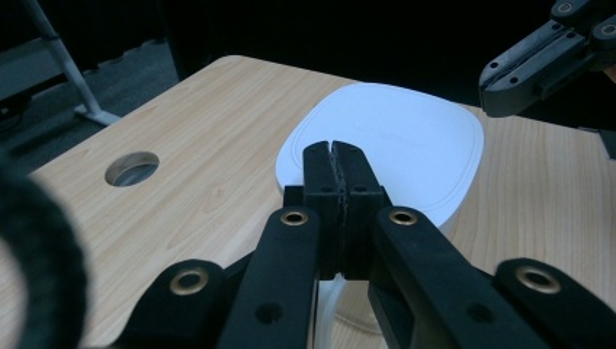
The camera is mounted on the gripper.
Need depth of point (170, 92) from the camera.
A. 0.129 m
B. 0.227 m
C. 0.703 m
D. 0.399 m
D
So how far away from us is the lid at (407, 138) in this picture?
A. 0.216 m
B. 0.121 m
B
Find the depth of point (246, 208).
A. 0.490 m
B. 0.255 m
B
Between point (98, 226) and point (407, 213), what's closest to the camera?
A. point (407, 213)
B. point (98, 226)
A
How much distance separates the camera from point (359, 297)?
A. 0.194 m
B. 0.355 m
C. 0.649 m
A
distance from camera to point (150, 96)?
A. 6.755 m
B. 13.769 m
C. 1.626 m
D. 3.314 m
C
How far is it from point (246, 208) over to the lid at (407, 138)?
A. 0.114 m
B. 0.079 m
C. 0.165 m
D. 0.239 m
C
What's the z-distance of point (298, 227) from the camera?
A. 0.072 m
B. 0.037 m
A
